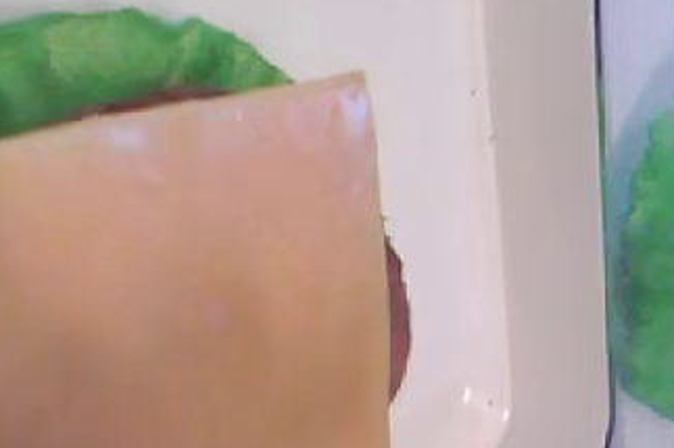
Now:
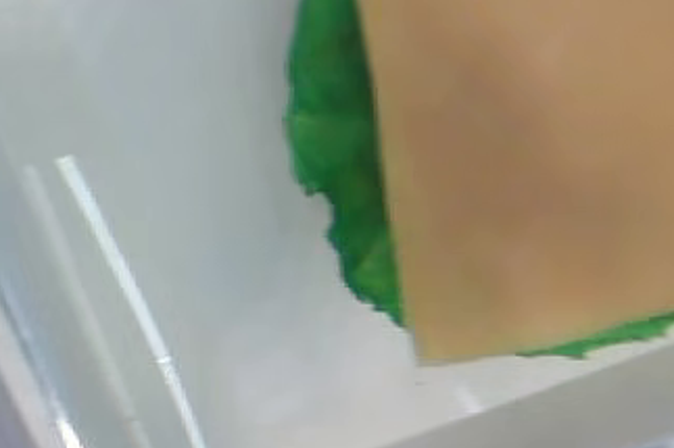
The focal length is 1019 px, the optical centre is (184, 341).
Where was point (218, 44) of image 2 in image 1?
out of view
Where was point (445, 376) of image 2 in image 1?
out of view
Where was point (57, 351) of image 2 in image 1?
out of view
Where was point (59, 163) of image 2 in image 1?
out of view
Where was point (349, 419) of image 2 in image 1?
out of view
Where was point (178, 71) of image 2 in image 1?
out of view
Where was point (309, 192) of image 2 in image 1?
out of view
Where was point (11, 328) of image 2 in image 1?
out of view
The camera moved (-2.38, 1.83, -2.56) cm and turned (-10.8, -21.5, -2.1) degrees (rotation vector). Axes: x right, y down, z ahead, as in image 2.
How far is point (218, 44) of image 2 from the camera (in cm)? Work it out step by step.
Same point in image 1: out of view, so can't triangulate
Depth by eye: about 20.8 cm
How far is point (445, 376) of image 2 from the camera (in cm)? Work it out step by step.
Same point in image 1: out of view, so can't triangulate
Depth by eye: about 24.9 cm
